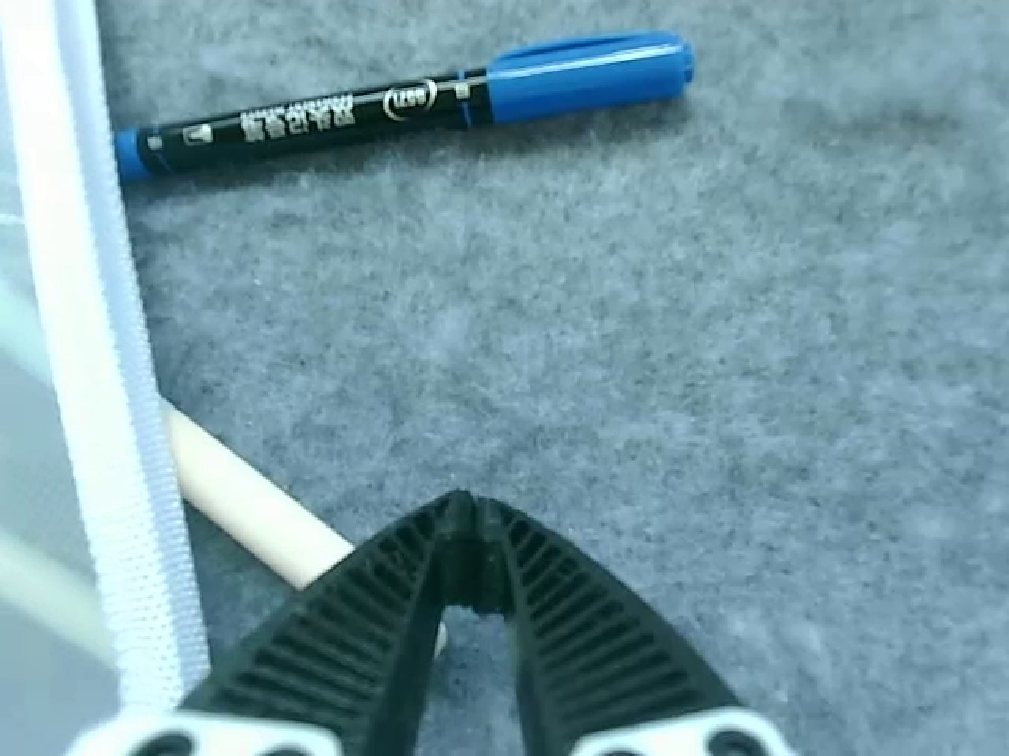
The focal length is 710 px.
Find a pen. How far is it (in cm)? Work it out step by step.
Pixel: (402, 98)
Opposite edges: (115, 146), (692, 58)
Span in pixels = sqrt((692 - 115)**2 + (146 - 58)**2) = 584 px
Actual span ~ 11.9 cm
Depth = focal length * actual span / span in pixels = 710 * 11.9 / 584 = 14.5 cm
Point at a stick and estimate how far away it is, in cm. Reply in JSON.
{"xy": [254, 511], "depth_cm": 13.2}
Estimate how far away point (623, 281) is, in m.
0.14
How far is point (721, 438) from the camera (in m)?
0.14
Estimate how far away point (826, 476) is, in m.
0.13
